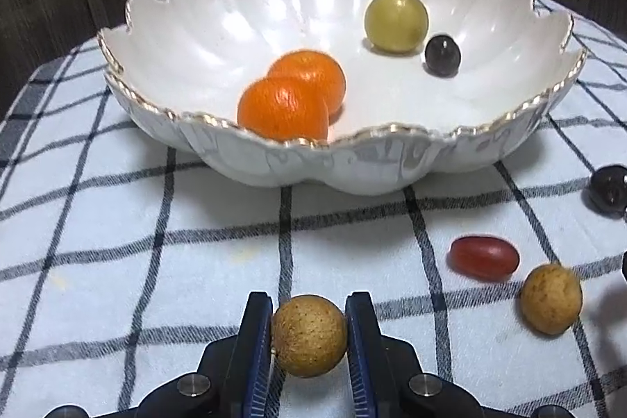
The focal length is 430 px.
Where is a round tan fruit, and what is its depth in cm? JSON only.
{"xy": [310, 336], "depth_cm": 10.4}
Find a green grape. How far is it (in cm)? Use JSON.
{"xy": [395, 21], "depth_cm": 27.4}
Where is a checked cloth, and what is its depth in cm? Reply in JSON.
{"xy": [105, 246], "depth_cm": 19.0}
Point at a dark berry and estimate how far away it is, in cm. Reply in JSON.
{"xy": [442, 55], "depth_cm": 26.2}
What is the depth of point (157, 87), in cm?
23.4
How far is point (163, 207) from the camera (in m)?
0.207
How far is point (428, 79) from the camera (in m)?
0.269
